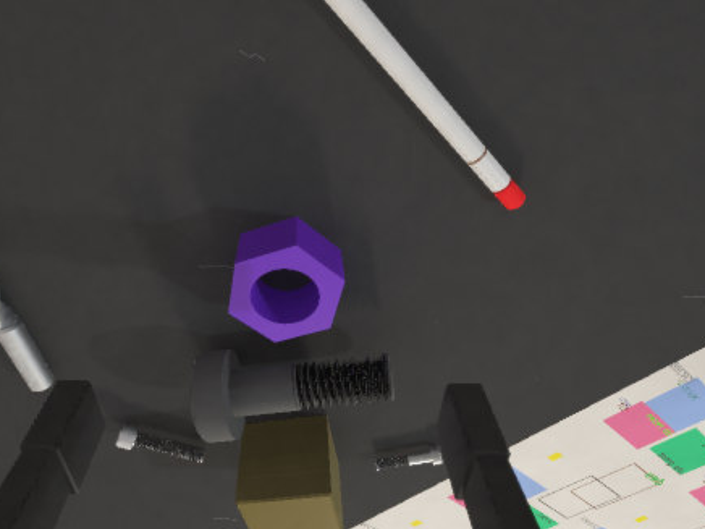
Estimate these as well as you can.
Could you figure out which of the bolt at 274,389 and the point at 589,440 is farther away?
The point at 589,440.
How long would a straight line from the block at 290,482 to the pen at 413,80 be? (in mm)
169 mm.
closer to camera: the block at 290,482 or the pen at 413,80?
The pen.
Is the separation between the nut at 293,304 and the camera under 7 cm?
No.
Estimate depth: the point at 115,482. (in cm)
25.7 cm.
